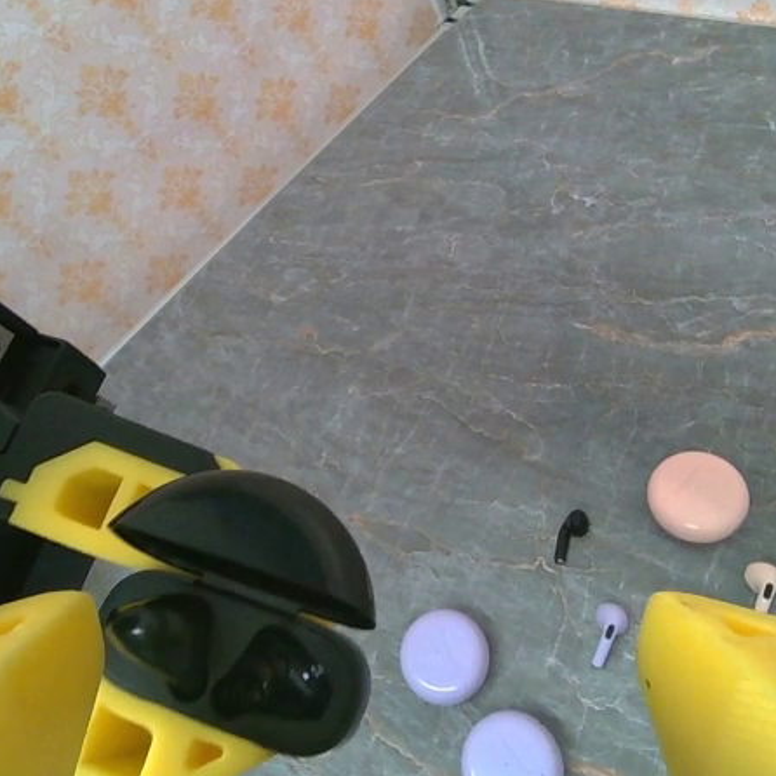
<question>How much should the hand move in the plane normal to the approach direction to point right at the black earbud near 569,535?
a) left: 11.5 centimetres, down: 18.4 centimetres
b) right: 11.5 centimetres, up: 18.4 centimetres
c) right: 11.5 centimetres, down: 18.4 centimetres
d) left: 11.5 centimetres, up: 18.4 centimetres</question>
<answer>c</answer>
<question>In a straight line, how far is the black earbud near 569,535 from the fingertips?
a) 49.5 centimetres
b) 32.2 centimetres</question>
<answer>b</answer>
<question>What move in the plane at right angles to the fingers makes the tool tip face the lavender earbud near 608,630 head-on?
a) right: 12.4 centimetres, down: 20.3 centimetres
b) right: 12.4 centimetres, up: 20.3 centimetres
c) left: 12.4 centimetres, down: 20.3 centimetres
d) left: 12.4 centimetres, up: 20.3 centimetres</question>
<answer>a</answer>
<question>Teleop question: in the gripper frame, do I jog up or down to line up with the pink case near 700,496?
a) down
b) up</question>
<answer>a</answer>
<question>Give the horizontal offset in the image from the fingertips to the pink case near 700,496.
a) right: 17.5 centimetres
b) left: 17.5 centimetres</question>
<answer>a</answer>
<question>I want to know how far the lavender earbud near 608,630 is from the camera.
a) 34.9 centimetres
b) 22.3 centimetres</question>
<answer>a</answer>
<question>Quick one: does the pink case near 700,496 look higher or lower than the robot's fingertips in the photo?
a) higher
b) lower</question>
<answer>a</answer>
